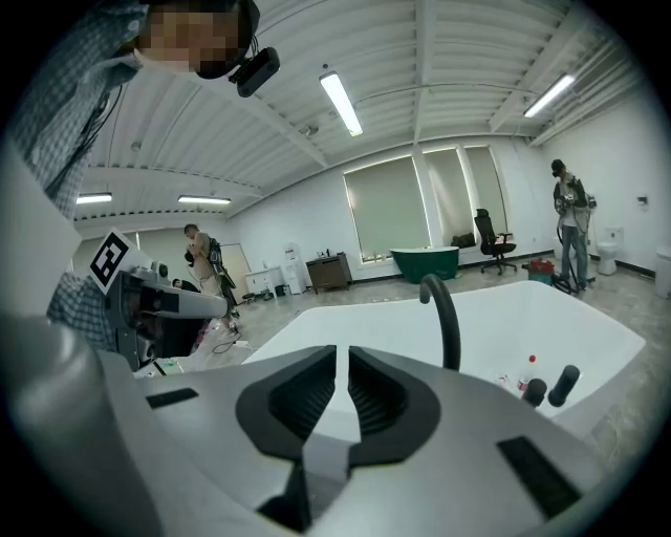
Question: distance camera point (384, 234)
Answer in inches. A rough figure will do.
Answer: 118 in

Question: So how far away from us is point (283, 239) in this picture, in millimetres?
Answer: 3587 mm

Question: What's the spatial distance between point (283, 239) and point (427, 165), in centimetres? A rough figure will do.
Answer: 340 cm

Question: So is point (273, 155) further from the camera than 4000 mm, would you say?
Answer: no

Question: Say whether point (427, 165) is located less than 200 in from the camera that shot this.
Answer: yes

